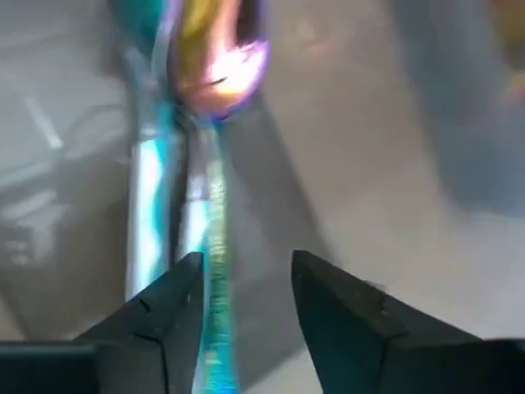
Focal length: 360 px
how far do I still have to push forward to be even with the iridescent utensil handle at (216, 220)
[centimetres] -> 1.1
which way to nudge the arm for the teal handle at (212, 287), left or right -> left
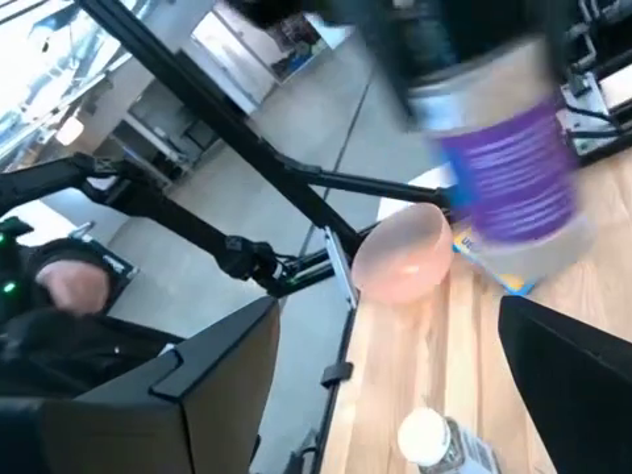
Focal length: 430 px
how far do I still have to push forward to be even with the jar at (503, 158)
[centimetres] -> 4.9
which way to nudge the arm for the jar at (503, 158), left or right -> right
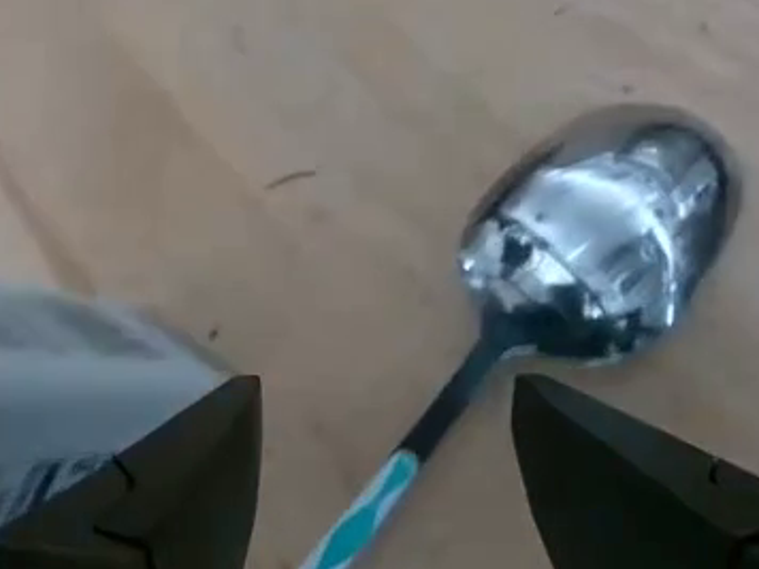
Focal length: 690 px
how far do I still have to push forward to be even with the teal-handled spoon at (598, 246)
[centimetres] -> 1.1
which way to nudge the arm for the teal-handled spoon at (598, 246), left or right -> right
